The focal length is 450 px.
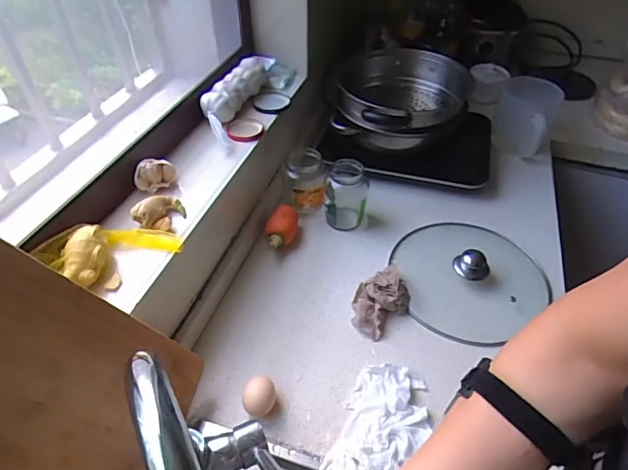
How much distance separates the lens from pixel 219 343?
26.16 inches

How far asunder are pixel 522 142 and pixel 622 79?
356mm

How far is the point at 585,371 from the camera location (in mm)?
319

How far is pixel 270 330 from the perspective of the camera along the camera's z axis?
68.8 cm

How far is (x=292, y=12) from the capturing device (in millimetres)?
935

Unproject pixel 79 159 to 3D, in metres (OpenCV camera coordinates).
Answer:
(-0.458, -0.147, 0.874)

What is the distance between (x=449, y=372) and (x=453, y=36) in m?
0.874

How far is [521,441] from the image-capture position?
33.2 cm

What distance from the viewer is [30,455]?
0.395 meters

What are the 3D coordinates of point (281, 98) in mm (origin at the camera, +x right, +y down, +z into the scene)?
(-65, -273, 894)

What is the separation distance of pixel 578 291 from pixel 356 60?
79.6cm

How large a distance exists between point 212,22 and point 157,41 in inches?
6.99

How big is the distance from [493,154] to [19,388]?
974mm

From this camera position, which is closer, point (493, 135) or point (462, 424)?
point (462, 424)

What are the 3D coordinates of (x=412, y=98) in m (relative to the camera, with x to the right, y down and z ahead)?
(0.224, -0.310, 1.013)

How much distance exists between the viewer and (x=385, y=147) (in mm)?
910

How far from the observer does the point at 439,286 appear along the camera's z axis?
0.726 metres

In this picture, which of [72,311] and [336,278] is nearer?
[72,311]

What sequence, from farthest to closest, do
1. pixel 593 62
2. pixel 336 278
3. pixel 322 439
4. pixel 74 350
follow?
pixel 593 62 > pixel 336 278 > pixel 322 439 > pixel 74 350

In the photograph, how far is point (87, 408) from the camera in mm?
449

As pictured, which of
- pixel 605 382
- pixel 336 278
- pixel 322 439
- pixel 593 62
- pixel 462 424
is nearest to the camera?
pixel 605 382

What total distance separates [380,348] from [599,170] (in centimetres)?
77.3

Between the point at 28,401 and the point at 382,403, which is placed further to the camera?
the point at 382,403
